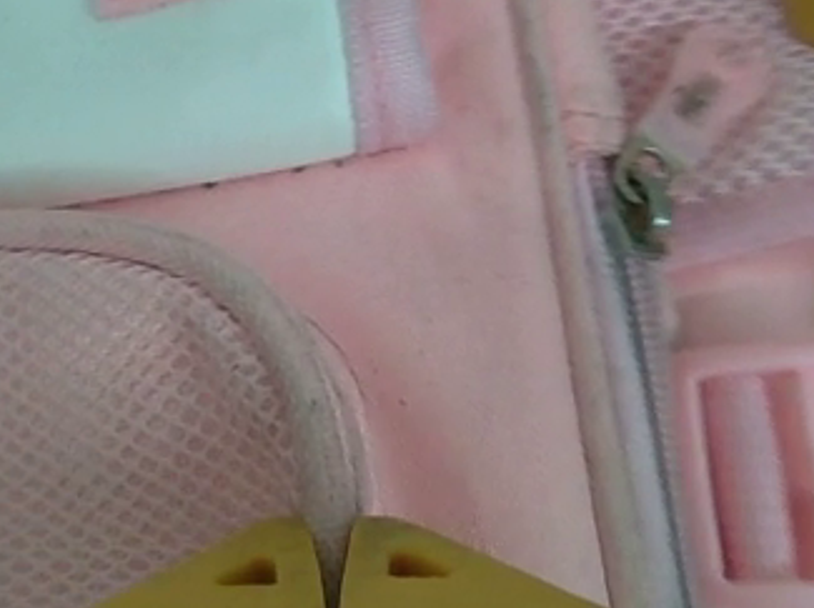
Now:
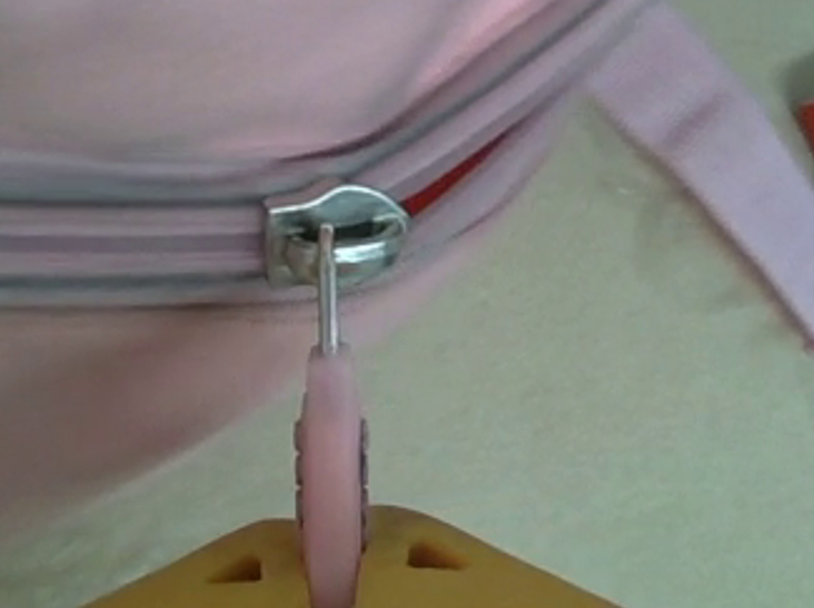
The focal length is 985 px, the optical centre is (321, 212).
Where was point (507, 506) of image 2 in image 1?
out of view
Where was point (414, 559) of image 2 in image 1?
on the gripper
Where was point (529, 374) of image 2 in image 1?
out of view
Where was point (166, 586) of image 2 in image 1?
on the gripper
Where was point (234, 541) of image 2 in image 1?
on the gripper
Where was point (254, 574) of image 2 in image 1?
on the gripper
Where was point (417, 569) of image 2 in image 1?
on the gripper
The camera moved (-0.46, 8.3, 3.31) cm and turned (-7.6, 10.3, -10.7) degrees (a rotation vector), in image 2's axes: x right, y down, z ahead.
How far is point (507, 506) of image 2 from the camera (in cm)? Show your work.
Match in image 1: out of view, so can't triangulate
Depth: about 17.9 cm
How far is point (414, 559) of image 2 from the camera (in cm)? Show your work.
Match in image 1: it moves with the camera, so can't triangulate
Depth: about 8.2 cm
